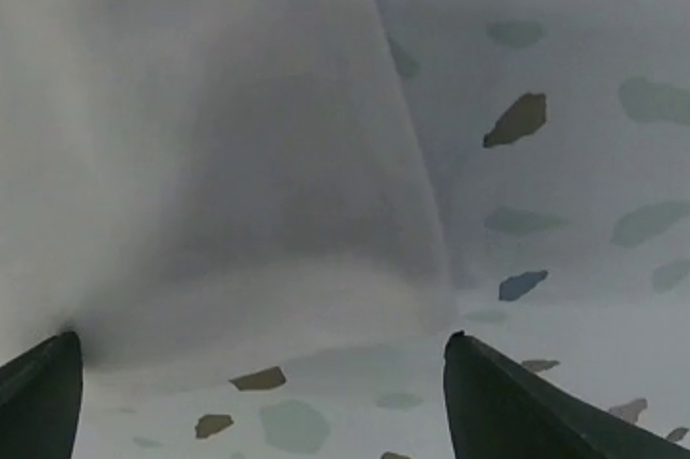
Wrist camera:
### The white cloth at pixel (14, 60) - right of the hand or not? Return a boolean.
false

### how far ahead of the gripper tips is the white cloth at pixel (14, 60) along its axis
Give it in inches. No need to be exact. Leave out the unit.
1

